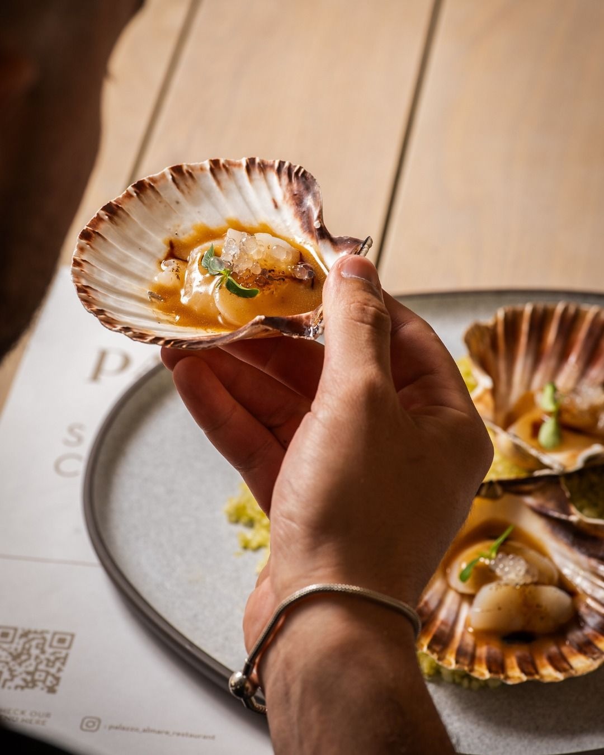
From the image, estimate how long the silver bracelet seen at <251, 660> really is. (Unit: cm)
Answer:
Roughly 6.4 cm
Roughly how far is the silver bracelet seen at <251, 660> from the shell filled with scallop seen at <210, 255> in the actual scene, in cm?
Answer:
Roughly 16.6 cm
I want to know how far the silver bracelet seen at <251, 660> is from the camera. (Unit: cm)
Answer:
Roughly 46.7 cm
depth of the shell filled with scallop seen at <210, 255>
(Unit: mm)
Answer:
Roughly 520 mm
